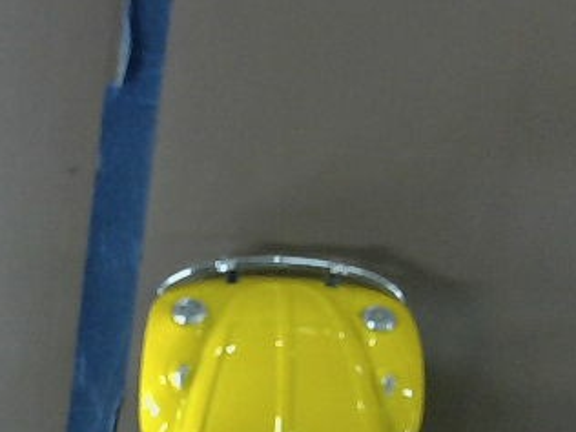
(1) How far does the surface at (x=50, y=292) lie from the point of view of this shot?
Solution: 155 mm
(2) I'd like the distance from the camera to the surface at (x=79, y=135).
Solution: 153 mm
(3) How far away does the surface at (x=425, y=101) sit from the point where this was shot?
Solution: 158 mm
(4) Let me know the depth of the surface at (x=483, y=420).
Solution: 165 mm
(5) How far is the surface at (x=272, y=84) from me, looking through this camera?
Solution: 155 mm
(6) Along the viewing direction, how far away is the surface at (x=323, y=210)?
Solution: 158 mm
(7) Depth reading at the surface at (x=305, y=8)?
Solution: 155 mm
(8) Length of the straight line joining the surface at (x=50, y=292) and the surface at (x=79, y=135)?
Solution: 30 mm
